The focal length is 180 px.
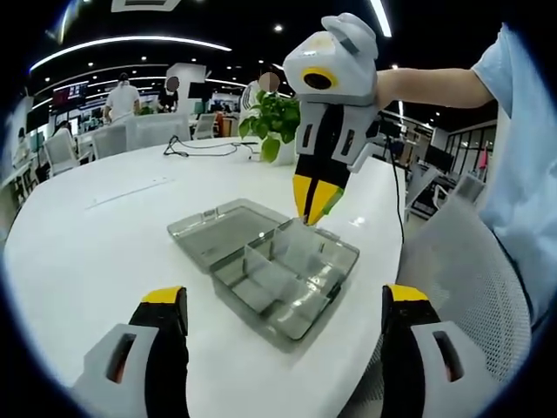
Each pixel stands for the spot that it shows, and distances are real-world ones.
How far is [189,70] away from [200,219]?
19.038 feet

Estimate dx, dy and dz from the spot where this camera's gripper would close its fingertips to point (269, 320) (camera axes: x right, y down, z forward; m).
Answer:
(-0.018, 0.065, 0.057)

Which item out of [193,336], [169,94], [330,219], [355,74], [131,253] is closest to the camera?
[355,74]

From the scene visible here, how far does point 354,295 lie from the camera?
0.22m

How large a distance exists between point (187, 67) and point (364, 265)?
600.6 cm

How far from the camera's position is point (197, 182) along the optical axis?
1.514 feet

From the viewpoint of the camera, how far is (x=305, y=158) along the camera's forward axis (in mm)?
176

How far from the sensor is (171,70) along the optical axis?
3.32 meters

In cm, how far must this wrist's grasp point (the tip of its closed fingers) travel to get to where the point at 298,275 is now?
13.0

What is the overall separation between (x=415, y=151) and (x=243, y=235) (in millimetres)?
5471

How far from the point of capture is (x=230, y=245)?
0.23 metres

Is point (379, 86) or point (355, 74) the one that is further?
point (379, 86)

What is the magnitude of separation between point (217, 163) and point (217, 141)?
0.51 m

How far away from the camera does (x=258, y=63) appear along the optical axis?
3.97 m

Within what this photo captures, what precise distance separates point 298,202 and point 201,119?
2.91 metres

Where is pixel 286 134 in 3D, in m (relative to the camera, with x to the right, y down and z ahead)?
(0.014, -0.270, 0.641)

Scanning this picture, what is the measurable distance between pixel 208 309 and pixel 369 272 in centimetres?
24.2

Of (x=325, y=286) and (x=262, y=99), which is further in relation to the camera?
(x=262, y=99)

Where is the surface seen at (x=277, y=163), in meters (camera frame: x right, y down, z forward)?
(-0.023, -0.172, 0.696)

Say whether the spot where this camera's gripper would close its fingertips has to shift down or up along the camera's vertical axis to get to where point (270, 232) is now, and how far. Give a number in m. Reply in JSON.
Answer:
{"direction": "up", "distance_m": 0.025}

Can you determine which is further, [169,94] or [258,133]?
[169,94]

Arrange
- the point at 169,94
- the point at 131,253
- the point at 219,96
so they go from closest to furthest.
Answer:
1. the point at 131,253
2. the point at 169,94
3. the point at 219,96

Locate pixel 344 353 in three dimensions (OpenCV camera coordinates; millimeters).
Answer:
(65, 156, 141)

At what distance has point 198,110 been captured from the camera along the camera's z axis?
10.366ft

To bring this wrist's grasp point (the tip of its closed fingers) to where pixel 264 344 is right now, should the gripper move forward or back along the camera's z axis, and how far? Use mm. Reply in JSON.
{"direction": "forward", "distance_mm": 31}

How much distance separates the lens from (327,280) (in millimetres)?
237

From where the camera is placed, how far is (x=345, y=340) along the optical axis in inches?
6.18
